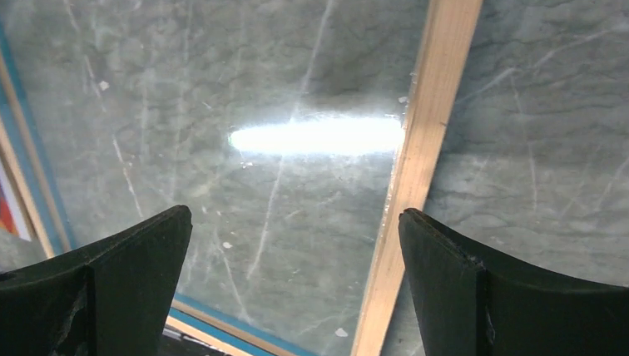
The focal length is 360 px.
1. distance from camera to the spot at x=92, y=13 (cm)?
21.8 centimeters
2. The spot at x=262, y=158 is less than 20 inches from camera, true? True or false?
True
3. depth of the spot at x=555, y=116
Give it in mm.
151 millimeters
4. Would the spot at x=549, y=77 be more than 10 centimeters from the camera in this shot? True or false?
True
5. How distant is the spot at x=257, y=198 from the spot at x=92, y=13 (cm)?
15.5 centimeters
